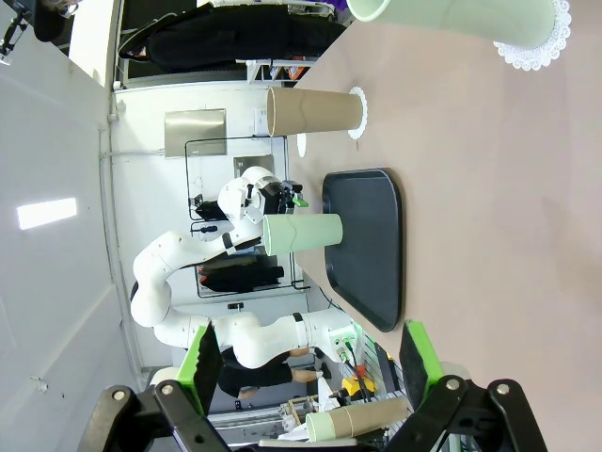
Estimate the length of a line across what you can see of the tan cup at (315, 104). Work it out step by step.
Physical size ≈ 7.0 cm
Edges: (315, 90), (315, 131)
Size in pixels = 131 - 90 = 41 px
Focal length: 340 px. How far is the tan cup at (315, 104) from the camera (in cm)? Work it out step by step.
Distance from the camera = focal length × physical size / size in pixels = 340 × 7.0 / 41 = 58.0 cm
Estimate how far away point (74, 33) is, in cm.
311.3
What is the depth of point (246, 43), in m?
2.02
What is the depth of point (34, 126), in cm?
196.6
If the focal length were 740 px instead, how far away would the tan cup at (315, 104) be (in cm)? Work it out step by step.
Distance from the camera = focal length × physical size / size in pixels = 740 × 7.0 / 41 = 126.3 cm
